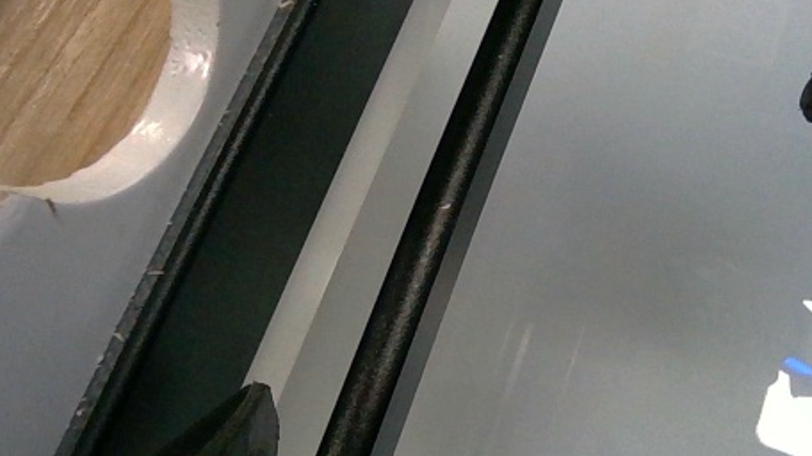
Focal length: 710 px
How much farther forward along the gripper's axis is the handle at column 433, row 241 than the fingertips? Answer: About 0.7cm.
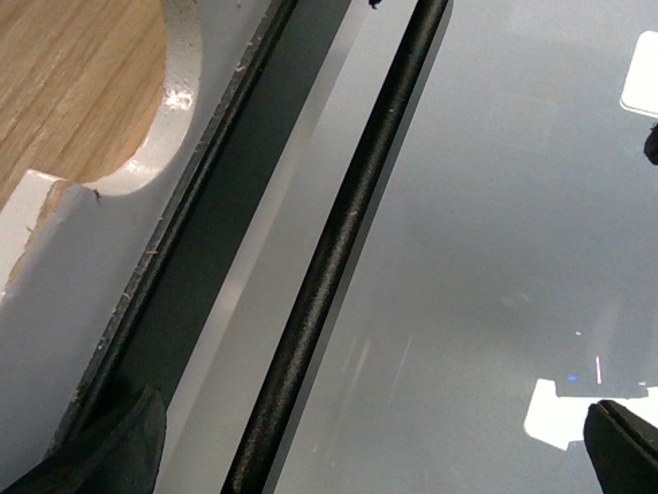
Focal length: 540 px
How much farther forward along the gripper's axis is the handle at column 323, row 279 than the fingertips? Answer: About 1.2cm.
